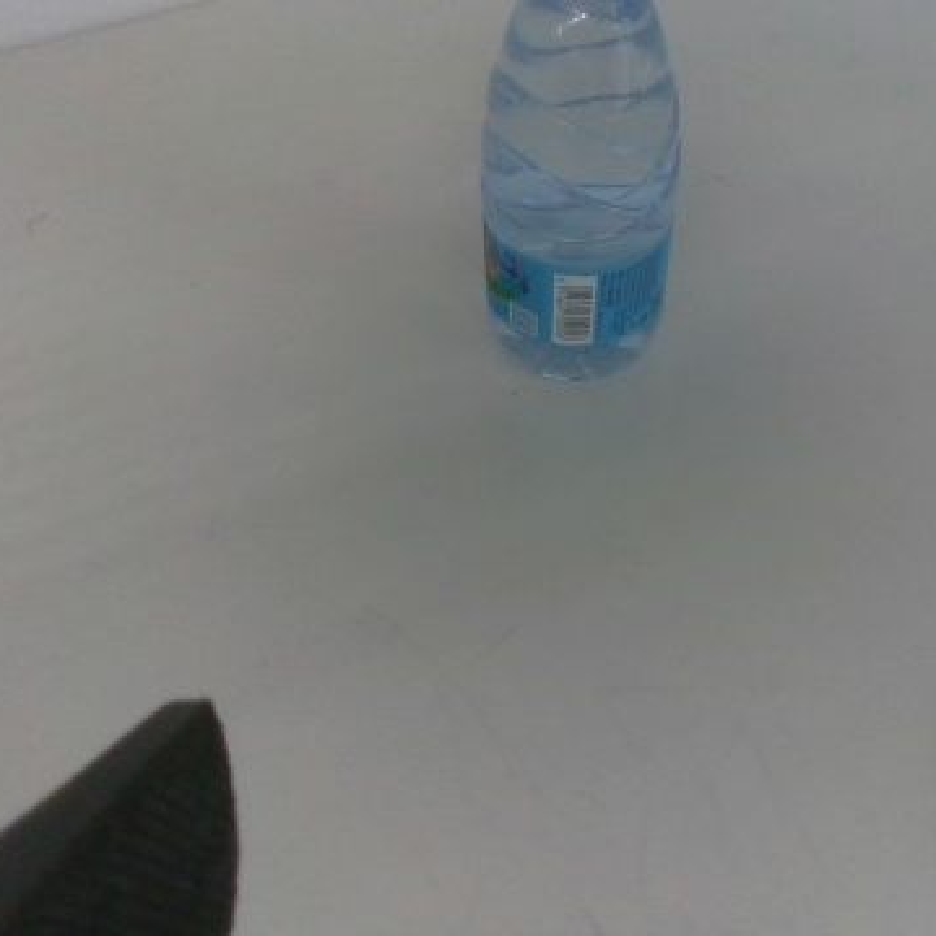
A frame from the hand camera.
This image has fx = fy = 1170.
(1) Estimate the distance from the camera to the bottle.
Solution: 0.330 m.
